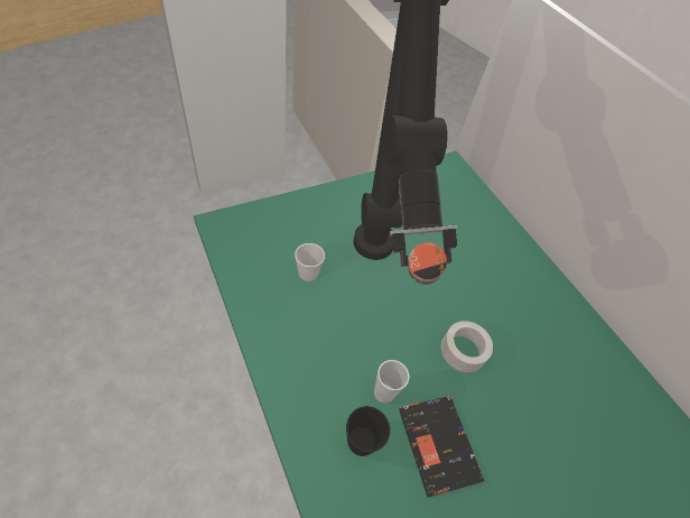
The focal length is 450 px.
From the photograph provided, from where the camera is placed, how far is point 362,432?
0.938 metres

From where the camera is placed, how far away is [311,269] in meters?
1.096

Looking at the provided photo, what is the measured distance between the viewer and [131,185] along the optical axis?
2.131m

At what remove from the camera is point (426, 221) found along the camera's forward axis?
77.1 cm

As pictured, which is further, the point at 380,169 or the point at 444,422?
the point at 380,169

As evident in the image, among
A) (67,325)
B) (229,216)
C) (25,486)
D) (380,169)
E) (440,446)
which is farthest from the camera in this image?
(67,325)

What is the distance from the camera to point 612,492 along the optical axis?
3.044ft

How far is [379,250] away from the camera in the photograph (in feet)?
3.919

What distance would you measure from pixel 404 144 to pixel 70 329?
1509mm

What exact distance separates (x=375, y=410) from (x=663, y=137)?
808mm

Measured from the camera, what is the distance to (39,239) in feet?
6.208

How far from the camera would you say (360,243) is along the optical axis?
120.1 centimetres

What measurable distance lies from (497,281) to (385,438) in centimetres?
56.8

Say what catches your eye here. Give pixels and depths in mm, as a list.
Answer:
- cup (366,431): 941 mm
- book (440,446): 932 mm

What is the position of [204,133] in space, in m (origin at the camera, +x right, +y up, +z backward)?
(-0.597, 0.531, -1.901)

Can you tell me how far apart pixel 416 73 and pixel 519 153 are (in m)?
0.617

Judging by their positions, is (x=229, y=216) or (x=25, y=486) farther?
(x=25, y=486)

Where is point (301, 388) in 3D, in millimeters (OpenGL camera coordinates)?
(-95, -284, -983)
